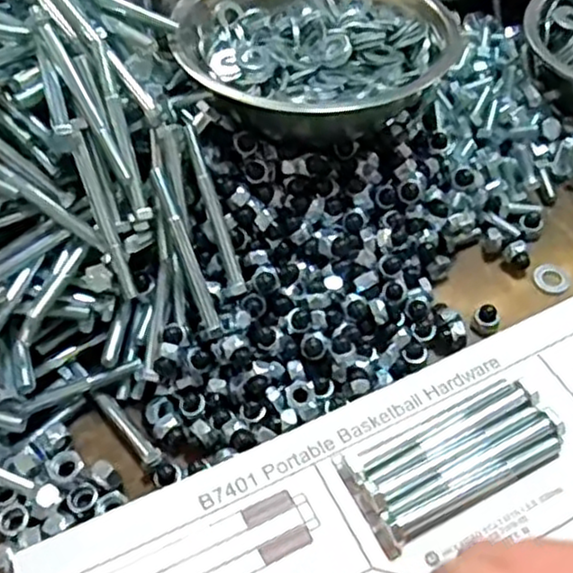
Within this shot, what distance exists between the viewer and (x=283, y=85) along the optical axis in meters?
0.463

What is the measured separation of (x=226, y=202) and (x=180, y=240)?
4.0cm

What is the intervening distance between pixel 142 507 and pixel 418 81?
30.4 centimetres

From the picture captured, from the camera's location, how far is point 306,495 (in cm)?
37.5

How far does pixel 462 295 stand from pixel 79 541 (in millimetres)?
276

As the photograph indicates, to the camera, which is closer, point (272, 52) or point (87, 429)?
point (87, 429)

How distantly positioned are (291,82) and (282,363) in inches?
7.16

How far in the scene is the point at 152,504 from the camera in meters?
0.375

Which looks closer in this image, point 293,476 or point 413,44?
point 293,476

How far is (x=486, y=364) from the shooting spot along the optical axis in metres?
0.417

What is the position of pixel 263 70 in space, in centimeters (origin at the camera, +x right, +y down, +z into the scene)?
(-1.5, -13.8, 45.8)

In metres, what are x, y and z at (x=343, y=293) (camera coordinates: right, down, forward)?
(0.035, 0.004, 0.442)

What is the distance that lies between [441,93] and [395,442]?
280mm

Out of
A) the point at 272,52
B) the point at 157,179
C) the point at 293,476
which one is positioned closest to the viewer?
the point at 293,476

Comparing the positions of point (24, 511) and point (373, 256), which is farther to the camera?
point (373, 256)

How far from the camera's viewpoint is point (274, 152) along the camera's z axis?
46.7 cm

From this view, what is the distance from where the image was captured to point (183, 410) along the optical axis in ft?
1.378

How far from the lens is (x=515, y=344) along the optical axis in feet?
1.393

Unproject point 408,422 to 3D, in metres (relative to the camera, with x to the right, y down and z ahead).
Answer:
(0.068, 0.075, 0.396)

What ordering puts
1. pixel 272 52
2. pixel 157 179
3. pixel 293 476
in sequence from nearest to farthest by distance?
pixel 293 476
pixel 157 179
pixel 272 52

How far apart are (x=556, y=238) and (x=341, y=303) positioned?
17.0 cm

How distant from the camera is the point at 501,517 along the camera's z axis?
36.1cm

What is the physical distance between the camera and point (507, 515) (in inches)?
14.22
